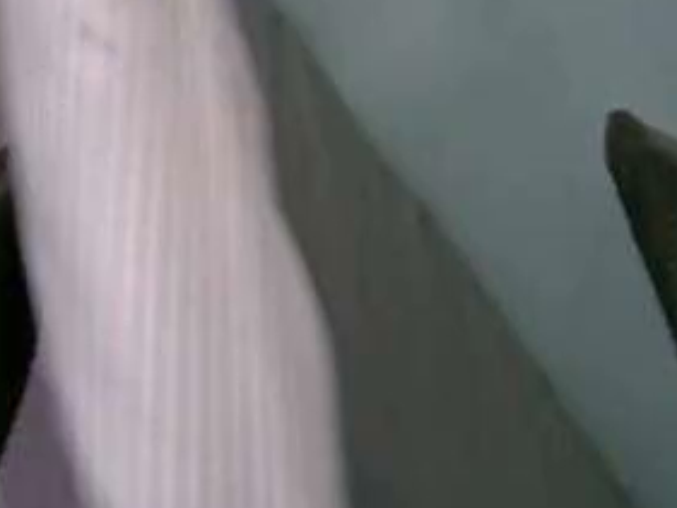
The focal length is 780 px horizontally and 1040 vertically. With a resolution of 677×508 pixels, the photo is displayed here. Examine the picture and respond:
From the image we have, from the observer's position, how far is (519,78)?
28.26 inches

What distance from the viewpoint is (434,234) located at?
80.4cm

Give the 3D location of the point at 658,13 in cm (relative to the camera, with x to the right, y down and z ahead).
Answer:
(24.0, -13.7, 60.1)

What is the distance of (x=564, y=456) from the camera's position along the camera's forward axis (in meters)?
0.720

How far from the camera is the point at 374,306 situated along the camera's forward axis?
0.731 meters

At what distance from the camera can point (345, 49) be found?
88.8cm

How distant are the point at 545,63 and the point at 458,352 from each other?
209 mm

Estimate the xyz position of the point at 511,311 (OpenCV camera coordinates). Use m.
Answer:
(0.167, 0.041, 0.788)

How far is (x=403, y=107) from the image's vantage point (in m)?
0.836

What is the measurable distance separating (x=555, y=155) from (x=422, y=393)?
0.640 feet

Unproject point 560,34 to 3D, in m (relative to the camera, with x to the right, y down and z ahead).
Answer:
(0.187, -0.141, 0.672)

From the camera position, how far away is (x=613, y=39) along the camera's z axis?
2.090ft

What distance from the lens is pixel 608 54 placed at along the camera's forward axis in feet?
2.107

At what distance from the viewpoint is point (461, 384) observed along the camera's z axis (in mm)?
718
